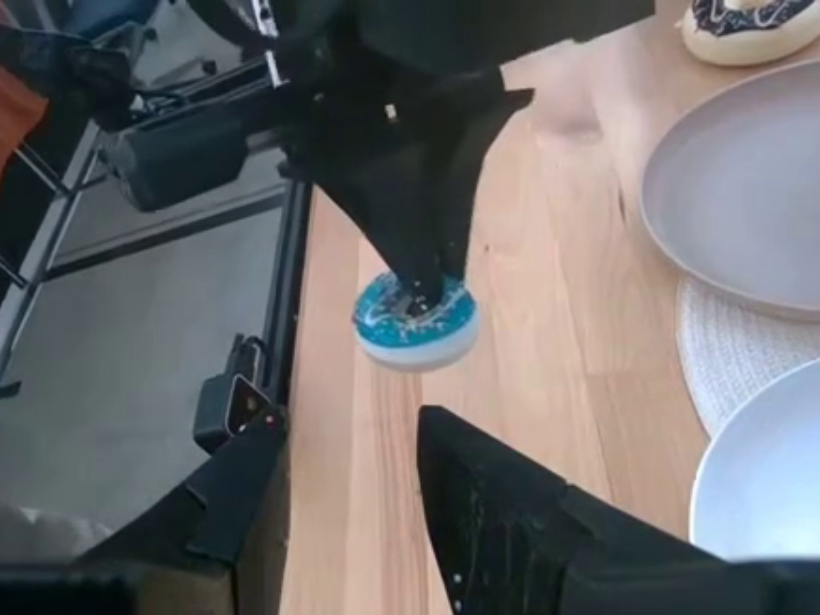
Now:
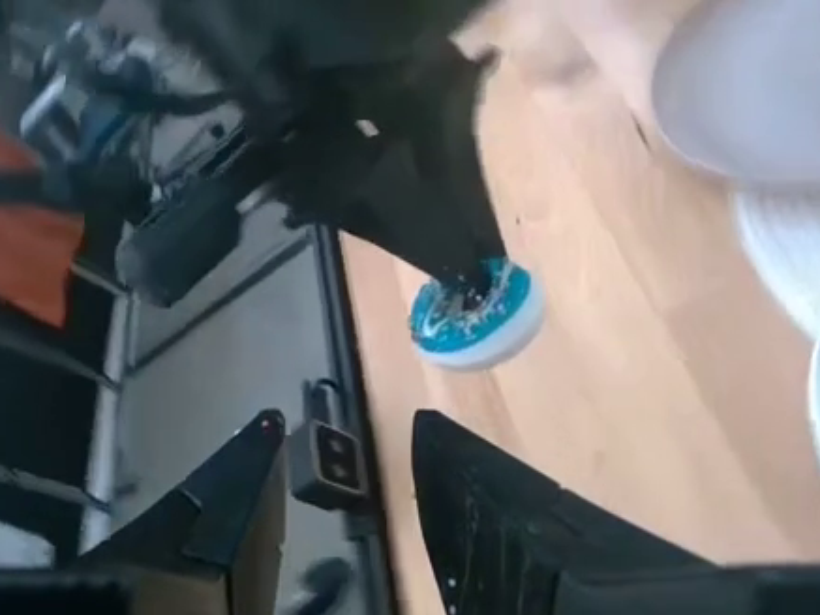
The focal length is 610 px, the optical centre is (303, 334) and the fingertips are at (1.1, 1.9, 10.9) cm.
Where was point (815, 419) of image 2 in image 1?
[692, 503]
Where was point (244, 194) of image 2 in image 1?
[255, 130]
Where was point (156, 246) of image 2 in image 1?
[156, 152]
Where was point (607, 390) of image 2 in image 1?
[518, 428]
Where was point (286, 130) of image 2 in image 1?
[317, 89]
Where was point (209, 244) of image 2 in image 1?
[217, 166]
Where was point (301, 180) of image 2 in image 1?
[308, 138]
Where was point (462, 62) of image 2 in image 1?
[501, 92]
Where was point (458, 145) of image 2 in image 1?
[464, 163]
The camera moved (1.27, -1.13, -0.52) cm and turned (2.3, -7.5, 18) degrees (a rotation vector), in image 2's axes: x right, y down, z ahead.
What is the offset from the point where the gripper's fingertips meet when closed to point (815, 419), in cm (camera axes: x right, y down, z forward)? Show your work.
In image 1: (692, 503)
Lens distortion: small
Without the rotation = (692, 503) rotated by (-2.3, 7.5, -18) degrees = (861, 391)
Disparity in x = 861 - 815 = 46 px
Pixels from centre = 861 - 303 = 558 px
Depth = (focal length × move right - pixels from centre × move ahead) / disparity = (610 × 1.27 - 558 × (-0.52)) / 46 = (774.7 - (-290.16)) / 46 = 1064.86 / 46 = 23.1 cm
Right of the camera ≈ 19.7 cm
Down from the camera ≈ 3.2 cm
From the fingertips = (right, down, depth) - fingertips = (19.7, 3.2, 23.1) - (1.1, 1.9, 10.9) = (18.6, 1.3, 12.2) cm
Would the fingertips close on that exact spot? no
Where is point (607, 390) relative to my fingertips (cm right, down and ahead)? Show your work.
In image 1: (518, 428)
Lens distortion: small
Without the rotation = (518, 428) rotated by (-2.3, 7.5, -18) degrees = (637, 370)
Disparity in x = 637 - 607 = 30 px
Pixels from centre = 637 - 303 = 334 px
Depth = (focal length × move right - pixels from centre × move ahead) / disparity = (610 × 1.27 - 334 × (-0.52)) / 30 = (774.7 - (-173.68)) / 30 = 948.38 / 30 = 31.6 cm
Right of the camera = (x - centre x) × depth / focal length = (607 - 303) × 31.6 / 610 = 15.7 cm
Down from the camera = (y - centre y) × depth / focal length = (390 - 334) × 31.6 / 610 = 2.9 cm
From the fingertips = (right, down, depth) - fingertips = (15.7, 2.9, 31.6) - (1.1, 1.9, 10.9) = (14.6, 1.0, 20.7) cm
Would the fingertips close on that exact spot? no
